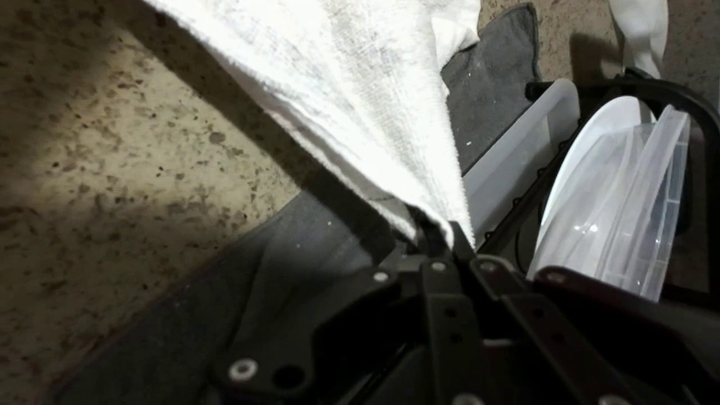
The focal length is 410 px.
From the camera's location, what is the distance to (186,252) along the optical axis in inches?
8.34

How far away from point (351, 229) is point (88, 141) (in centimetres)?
15.0

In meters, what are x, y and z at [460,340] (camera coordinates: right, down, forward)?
(0.021, 0.029, 0.088)

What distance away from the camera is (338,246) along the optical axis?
0.264 metres

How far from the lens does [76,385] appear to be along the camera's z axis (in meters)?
0.185

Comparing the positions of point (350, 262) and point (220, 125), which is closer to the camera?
point (220, 125)

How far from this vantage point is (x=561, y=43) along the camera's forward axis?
42.3 cm

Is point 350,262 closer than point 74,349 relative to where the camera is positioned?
No

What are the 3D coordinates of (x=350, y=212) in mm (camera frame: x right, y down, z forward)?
(-8, 6, 269)

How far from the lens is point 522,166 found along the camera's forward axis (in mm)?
330

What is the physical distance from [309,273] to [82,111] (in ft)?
0.462

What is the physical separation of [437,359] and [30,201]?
0.585ft

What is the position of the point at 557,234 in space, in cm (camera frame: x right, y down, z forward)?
(12.0, 1.9, 25.7)

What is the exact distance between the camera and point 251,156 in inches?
8.96

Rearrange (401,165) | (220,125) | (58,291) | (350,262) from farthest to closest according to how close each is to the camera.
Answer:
(350,262) → (220,125) → (58,291) → (401,165)

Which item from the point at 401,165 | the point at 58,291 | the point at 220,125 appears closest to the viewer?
the point at 401,165

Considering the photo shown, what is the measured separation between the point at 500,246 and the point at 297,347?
185 millimetres

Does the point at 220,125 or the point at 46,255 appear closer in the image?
the point at 46,255

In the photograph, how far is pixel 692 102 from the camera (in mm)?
318

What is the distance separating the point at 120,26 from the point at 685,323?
228 millimetres

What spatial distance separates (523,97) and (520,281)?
0.297m

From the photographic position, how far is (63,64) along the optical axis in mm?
170

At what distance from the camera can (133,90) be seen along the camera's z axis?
0.187 metres
